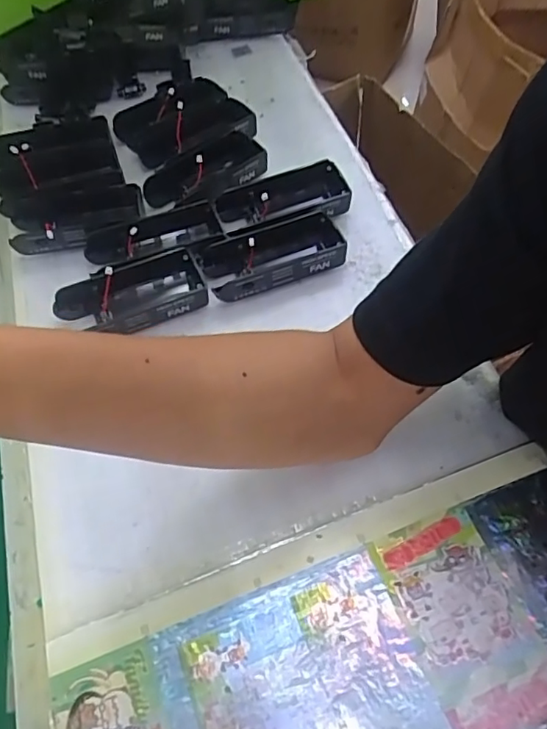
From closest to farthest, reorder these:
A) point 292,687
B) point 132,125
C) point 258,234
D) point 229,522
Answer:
point 292,687
point 229,522
point 258,234
point 132,125

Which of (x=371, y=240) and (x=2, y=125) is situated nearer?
(x=371, y=240)

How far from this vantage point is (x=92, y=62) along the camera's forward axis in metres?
0.54

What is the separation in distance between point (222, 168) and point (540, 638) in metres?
0.43

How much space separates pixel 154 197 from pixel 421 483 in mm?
322

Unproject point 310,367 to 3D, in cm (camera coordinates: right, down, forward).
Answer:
(2.0, 0.2, 29.5)

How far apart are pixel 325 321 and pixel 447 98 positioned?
0.94 metres

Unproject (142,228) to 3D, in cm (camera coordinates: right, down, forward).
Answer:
(-10.7, -11.1, 45.6)

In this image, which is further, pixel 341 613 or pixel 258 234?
pixel 258 234

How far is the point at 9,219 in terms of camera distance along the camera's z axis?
18.56 inches

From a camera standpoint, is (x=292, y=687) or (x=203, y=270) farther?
(x=203, y=270)

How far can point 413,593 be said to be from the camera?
319 mm

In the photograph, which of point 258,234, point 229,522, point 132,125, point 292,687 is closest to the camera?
point 292,687

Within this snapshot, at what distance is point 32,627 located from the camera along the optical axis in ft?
1.06

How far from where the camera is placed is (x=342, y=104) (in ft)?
3.05

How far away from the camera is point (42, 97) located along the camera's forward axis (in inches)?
21.85

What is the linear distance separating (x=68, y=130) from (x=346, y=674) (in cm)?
49.3

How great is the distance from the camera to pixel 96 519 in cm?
34.8

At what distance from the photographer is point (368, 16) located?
4.809ft

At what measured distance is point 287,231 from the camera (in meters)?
0.45

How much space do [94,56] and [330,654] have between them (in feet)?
1.79

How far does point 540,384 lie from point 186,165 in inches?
13.15

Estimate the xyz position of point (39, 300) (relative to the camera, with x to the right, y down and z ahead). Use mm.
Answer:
(-192, -52, 460)
